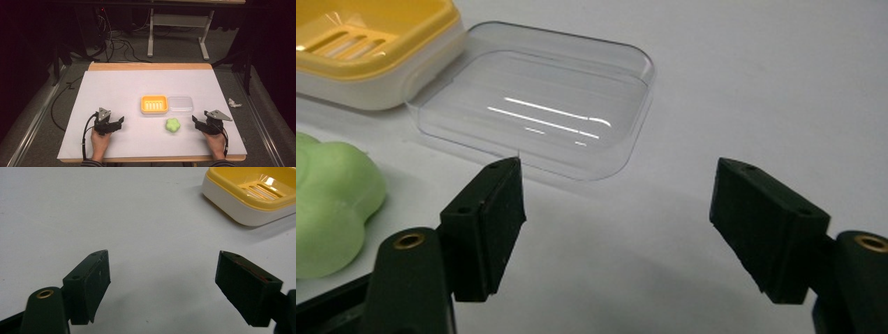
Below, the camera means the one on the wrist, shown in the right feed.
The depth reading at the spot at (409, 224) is 0.134 metres.
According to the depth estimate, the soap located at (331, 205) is 0.108 metres from the camera.
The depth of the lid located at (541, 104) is 0.186 metres.
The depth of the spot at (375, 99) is 0.167 metres.
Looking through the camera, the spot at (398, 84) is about 0.169 metres away.
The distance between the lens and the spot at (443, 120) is 0.177 metres.
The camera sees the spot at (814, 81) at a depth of 0.205 metres.
